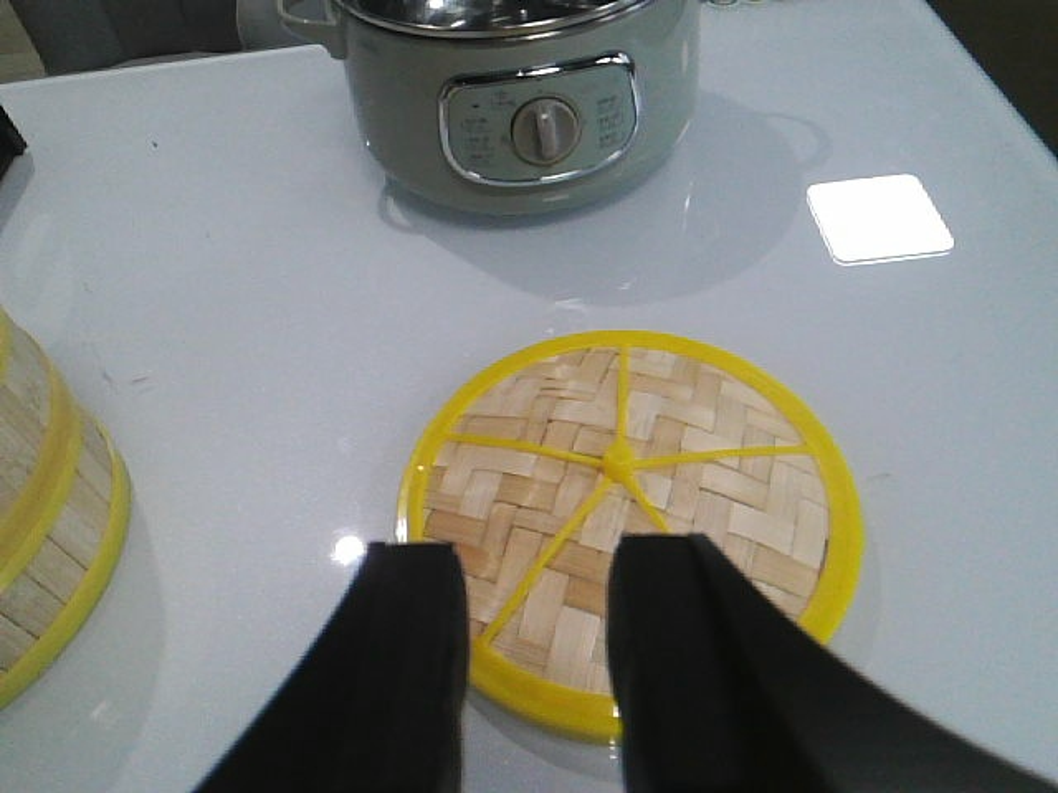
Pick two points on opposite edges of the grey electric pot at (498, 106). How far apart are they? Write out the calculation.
Real span ≈ 22.6 cm
Edges: (354, 107), (693, 107)
Span in pixels = 693 − 354 = 339 px
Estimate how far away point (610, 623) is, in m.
0.105
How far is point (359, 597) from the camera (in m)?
0.093
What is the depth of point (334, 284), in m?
0.539
